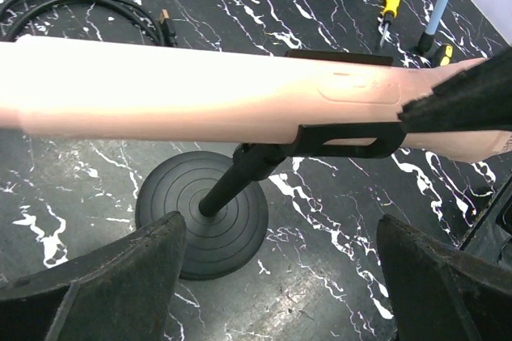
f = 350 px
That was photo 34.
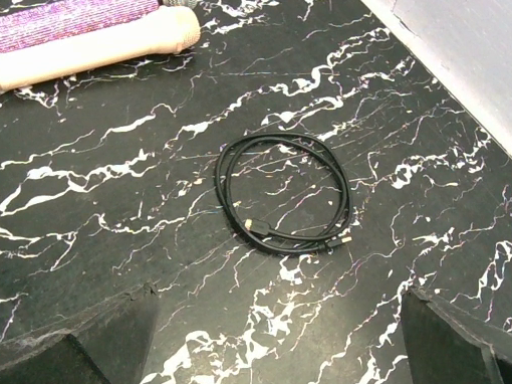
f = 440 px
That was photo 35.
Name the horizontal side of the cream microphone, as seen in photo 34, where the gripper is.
right
